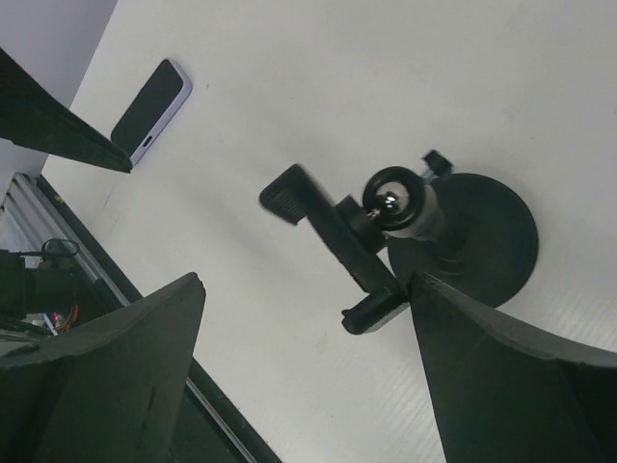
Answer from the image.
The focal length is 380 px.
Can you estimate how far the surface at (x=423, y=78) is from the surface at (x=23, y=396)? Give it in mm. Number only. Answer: 357
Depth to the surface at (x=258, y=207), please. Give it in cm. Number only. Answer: 40.9
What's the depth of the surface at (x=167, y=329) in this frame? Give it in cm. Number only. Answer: 11.2
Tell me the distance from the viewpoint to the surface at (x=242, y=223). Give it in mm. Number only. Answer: 418
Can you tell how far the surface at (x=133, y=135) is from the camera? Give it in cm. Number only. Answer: 51.6
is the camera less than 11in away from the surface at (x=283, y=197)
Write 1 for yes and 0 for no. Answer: 1
